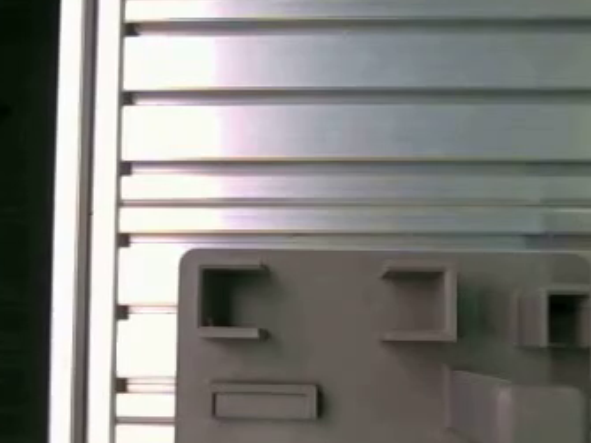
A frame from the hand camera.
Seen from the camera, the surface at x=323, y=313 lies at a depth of 37.1 cm.
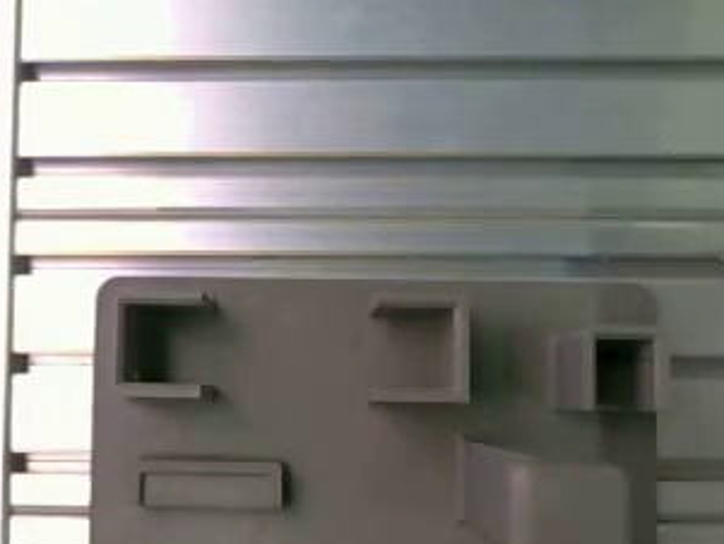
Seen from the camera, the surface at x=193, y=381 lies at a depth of 36.9 cm.
